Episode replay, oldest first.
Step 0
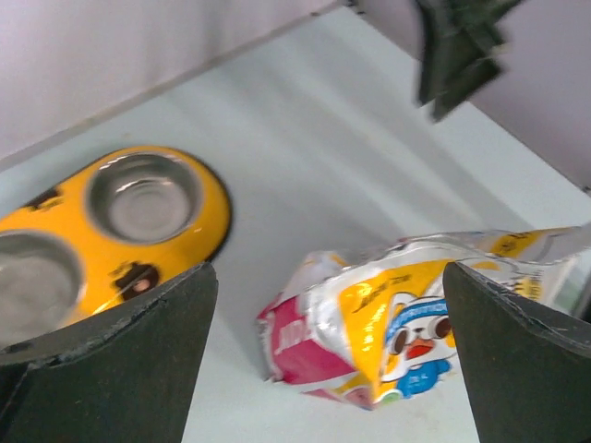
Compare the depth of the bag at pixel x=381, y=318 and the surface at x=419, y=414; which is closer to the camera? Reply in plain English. That's the bag at pixel x=381, y=318.
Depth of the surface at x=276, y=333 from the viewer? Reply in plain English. Depth: 0.427 m.
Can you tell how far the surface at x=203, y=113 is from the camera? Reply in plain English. Close to 0.651 m.
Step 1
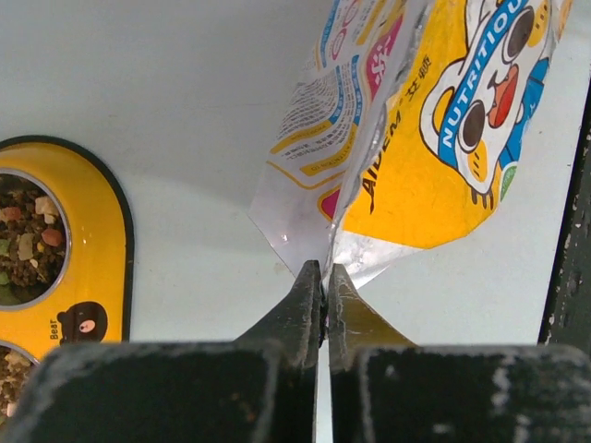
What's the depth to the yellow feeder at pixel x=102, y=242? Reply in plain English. It's about 0.418 m away.
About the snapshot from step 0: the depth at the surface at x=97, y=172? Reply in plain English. About 0.521 m from the camera.
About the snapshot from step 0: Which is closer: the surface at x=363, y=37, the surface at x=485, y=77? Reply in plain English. That's the surface at x=485, y=77.
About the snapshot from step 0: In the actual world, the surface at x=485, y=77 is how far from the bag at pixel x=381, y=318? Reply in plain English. About 0.245 m apart.
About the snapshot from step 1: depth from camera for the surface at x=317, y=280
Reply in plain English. It's about 0.120 m away.
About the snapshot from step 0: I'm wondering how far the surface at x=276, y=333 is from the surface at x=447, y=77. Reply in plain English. Somewhere around 0.312 m.
